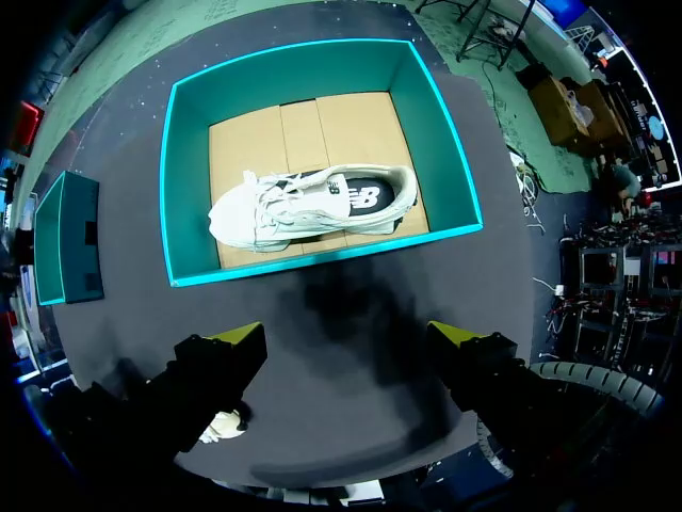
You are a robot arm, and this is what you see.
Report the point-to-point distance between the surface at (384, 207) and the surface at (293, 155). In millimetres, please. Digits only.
173
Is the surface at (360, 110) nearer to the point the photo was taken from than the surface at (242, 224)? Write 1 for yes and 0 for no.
0
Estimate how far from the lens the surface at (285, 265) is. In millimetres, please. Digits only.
208
